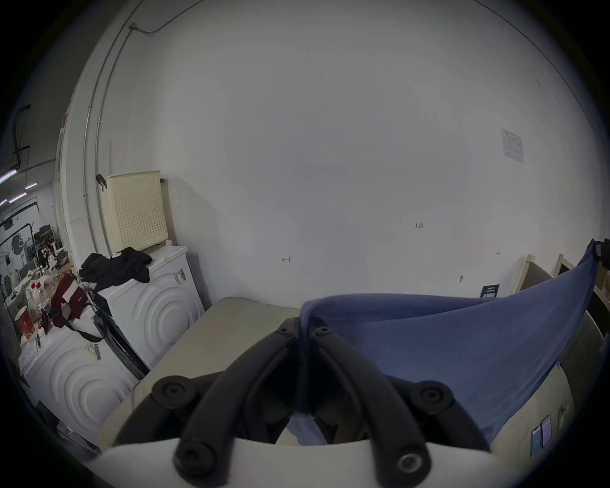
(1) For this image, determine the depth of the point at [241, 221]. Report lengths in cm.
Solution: 89.1
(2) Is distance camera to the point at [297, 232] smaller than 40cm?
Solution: no
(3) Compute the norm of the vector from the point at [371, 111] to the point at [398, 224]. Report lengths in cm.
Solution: 51.5
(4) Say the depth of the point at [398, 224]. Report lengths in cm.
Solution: 73.4
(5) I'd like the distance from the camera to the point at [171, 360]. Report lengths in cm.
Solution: 52.1
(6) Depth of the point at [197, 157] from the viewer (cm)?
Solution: 82.0
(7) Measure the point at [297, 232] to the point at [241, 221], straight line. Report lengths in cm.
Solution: 30.1
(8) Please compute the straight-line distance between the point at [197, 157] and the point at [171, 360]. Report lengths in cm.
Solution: 103.5
